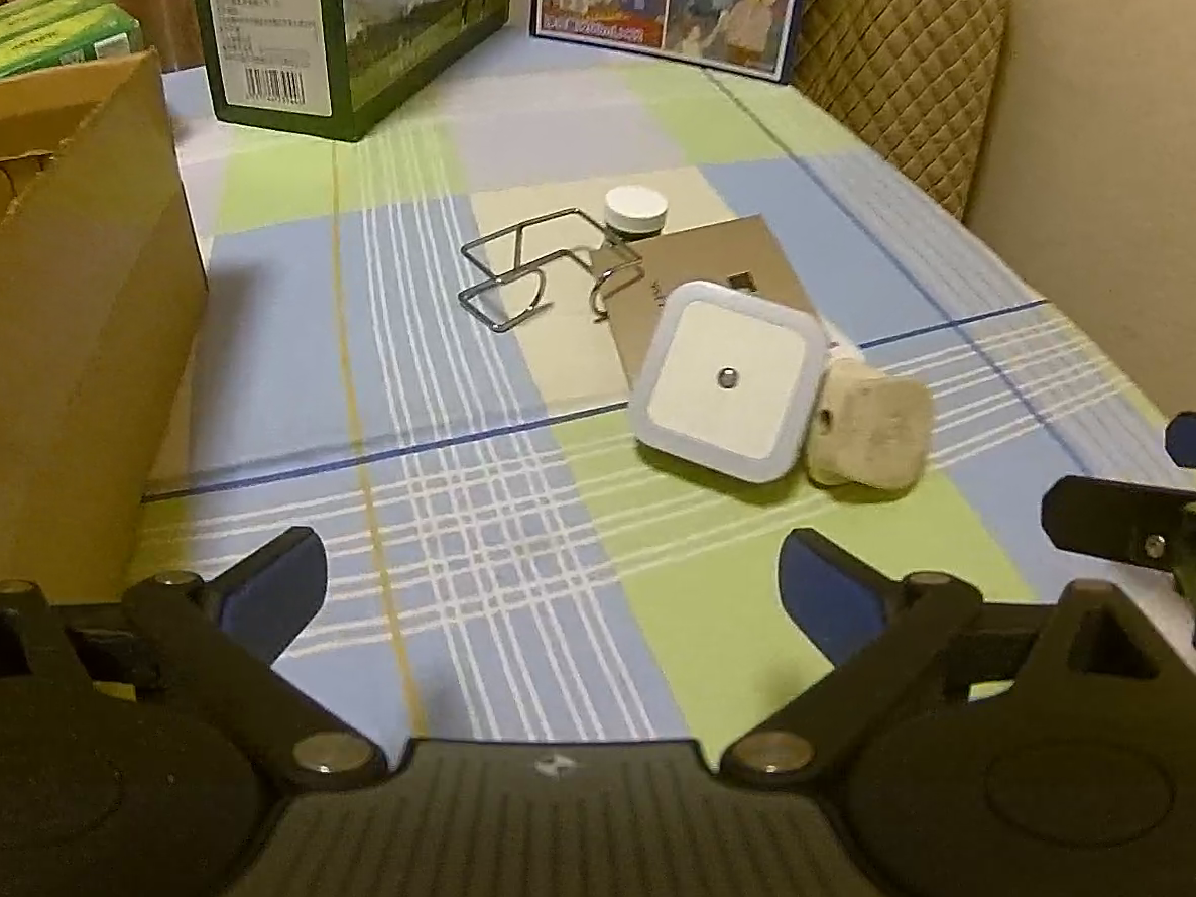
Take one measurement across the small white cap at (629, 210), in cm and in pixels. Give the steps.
Actual size ≈ 3.1 cm
Edge pixels: (604, 210), (667, 210)
Size in the image = 667 − 604 = 63 px
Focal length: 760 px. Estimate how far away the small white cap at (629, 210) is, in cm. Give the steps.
Distance from the camera = focal length × actual size / size in the image = 760 × 3.1 / 63 = 37.4 cm
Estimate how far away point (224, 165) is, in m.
0.440
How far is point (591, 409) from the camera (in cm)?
30.5
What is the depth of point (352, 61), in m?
0.429
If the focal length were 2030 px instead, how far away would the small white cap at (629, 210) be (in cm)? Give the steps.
Distance from the camera = focal length × actual size / size in the image = 2030 × 3.1 / 63 = 99.9 cm
